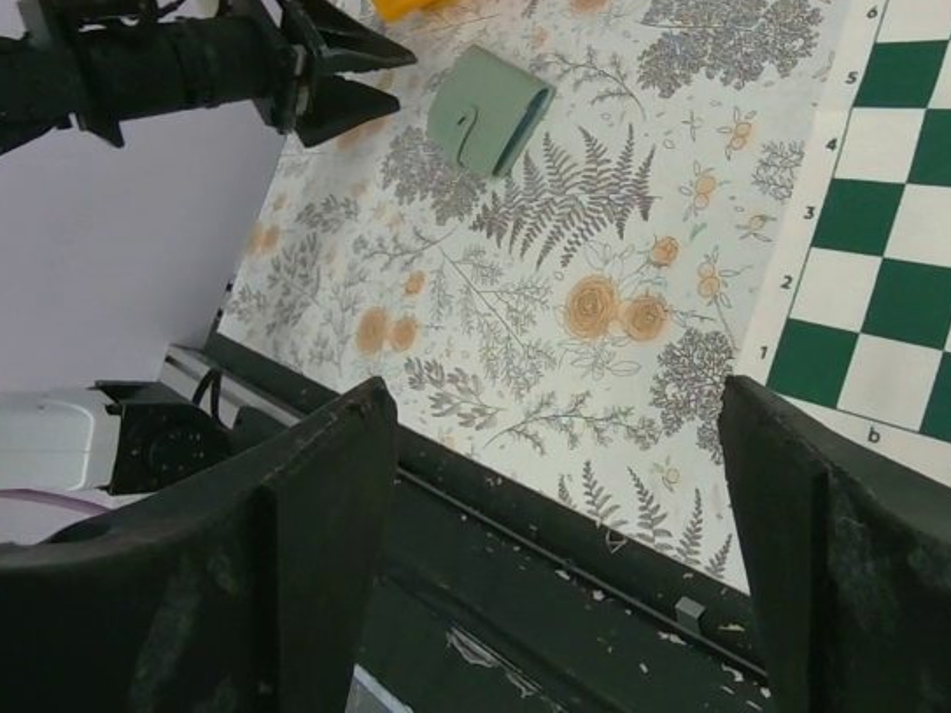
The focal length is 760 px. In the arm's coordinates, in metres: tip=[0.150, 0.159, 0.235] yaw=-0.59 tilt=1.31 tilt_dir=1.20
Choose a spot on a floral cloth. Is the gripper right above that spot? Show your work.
Floral cloth: pixel (536, 293)
Going straight down, the gripper lands at: (915, 493)
Offset right in the image: about -0.211 m
Offset up in the image: about 0.141 m
Image right, in the arm's axes = (cos(yaw), sin(yaw)) = (cos(-0.59), sin(-0.59)) = (0.831, -0.556)
Image up, in the arm's axes = (-sin(yaw), cos(yaw)) = (0.556, 0.831)
Move = offset right * image right + offset up * image up = -0.211 * (0.831, -0.556) + 0.141 * (0.556, 0.831) = (-0.097, 0.234) m
New position = tip + move = (0.150, 0.159) + (-0.097, 0.234) = (0.053, 0.393) m
Distance to move = sqrt((-0.097)^2 + 0.234^2) = 0.253 m
Lined up (within 0.02 m)? 0.253 >= 0.02, so no
